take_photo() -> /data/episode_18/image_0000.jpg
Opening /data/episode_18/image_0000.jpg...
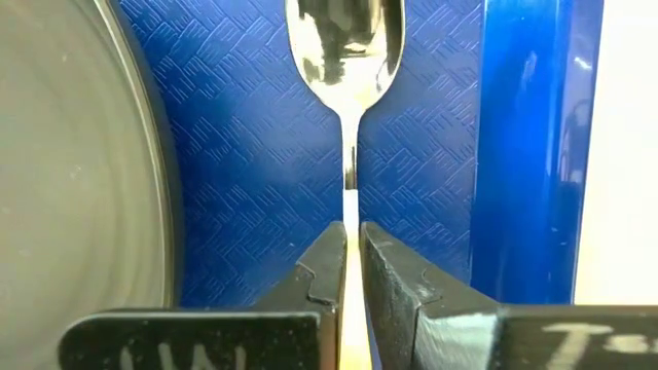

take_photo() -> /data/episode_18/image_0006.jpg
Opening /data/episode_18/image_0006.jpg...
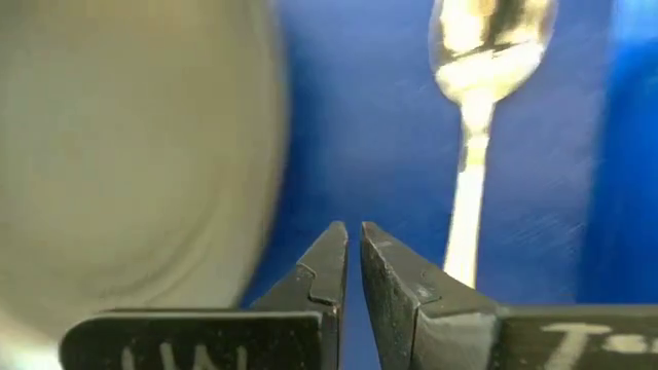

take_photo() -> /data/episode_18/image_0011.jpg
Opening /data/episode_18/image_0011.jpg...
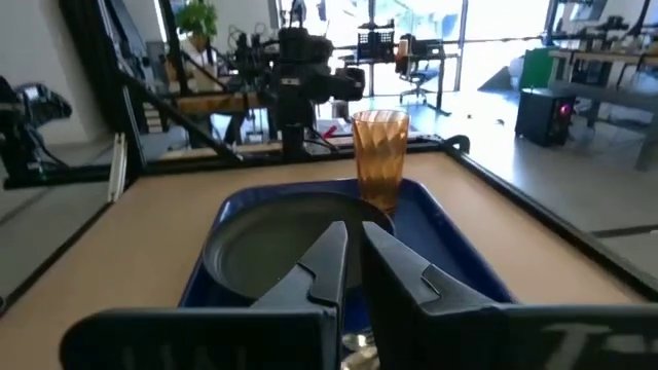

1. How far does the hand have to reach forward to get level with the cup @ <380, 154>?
Approx. 41.0 cm.
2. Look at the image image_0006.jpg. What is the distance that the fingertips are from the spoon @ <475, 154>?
Approx. 6.2 cm.
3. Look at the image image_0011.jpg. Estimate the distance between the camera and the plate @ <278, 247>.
Approx. 48.5 cm.
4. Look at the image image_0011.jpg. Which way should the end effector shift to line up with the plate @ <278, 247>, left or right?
Left.
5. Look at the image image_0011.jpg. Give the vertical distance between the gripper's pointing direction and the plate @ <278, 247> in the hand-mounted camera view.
Down 19.8 cm.
